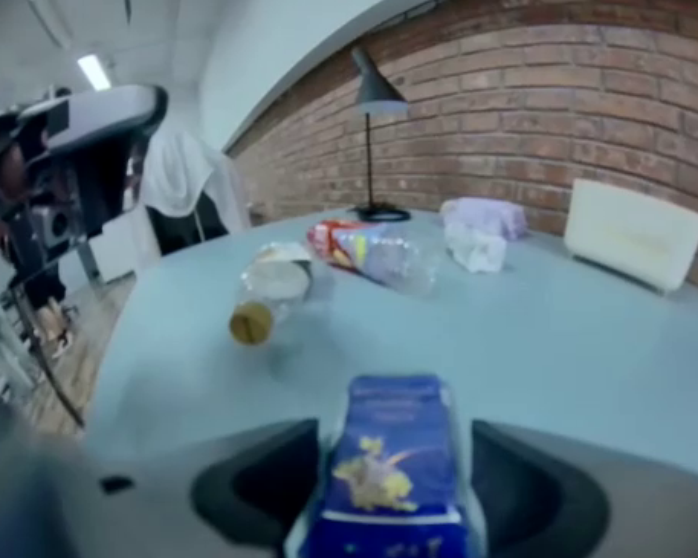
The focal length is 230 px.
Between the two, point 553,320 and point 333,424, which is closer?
point 333,424

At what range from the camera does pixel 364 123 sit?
82.4 centimetres

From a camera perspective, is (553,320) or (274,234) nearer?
(553,320)

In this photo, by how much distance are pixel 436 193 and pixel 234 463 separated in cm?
76.2

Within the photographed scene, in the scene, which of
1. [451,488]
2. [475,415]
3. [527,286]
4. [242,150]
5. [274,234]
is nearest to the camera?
[451,488]

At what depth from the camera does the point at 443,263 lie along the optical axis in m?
0.28

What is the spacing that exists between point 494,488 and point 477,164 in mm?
683

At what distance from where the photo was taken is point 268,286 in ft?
0.63

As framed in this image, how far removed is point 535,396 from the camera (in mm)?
95

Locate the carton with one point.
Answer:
[388,494]

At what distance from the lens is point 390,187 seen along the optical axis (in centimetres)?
82.0

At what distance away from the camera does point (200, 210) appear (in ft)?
2.72

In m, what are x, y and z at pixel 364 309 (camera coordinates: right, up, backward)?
(0.014, -0.027, -0.205)

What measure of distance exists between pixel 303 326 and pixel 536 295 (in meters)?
0.24

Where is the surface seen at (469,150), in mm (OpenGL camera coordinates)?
(312, 361, -538)

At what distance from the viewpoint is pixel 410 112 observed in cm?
64.6

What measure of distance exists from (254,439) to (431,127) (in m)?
0.79

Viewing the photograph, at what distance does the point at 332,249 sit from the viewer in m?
0.28
